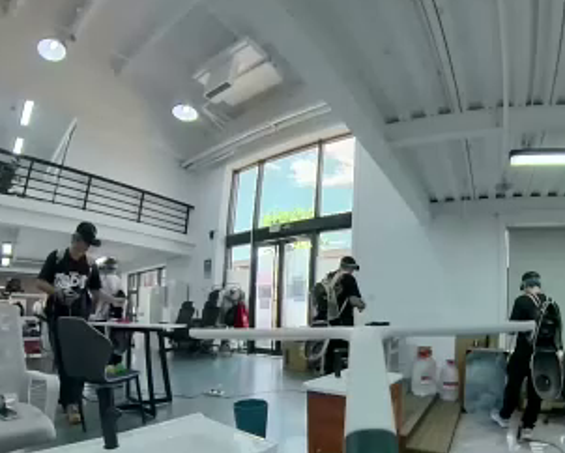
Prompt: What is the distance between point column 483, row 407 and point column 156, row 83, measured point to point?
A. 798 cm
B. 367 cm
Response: A

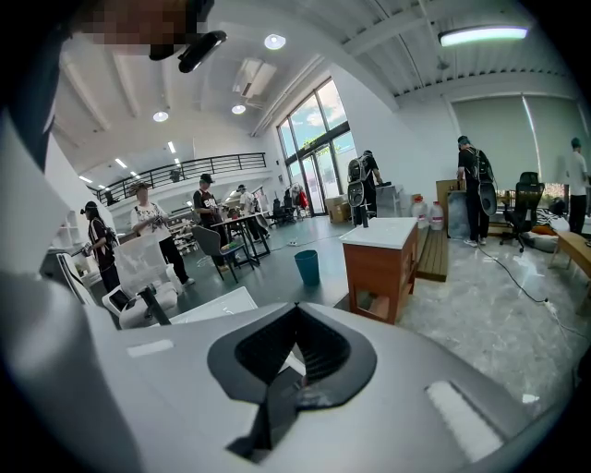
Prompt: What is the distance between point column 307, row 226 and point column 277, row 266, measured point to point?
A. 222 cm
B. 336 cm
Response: A

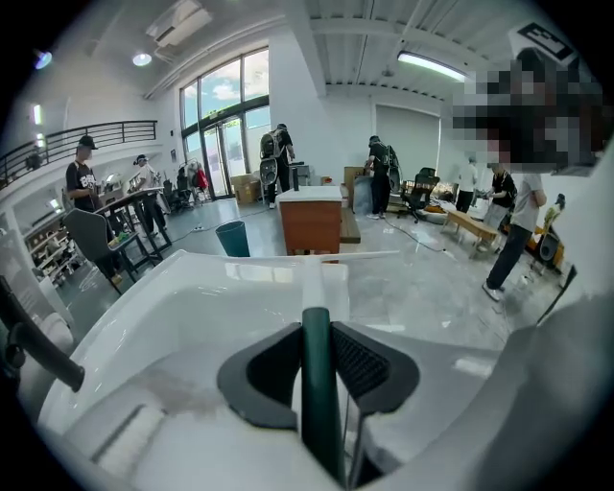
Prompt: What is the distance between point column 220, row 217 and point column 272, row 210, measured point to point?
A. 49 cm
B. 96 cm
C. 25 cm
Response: B

